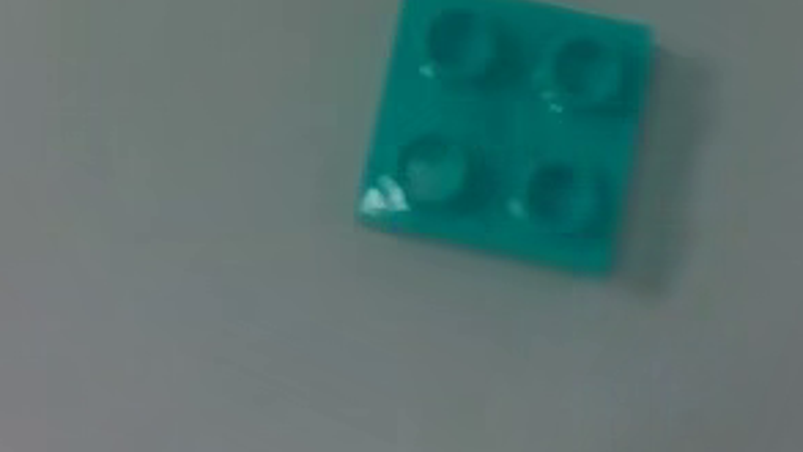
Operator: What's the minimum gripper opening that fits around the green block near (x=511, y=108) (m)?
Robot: The span of the green block near (x=511, y=108) from edge to edge is 0.033 m.
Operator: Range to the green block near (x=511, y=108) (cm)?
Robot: Measured from the camera, the green block near (x=511, y=108) is 20.8 cm away.
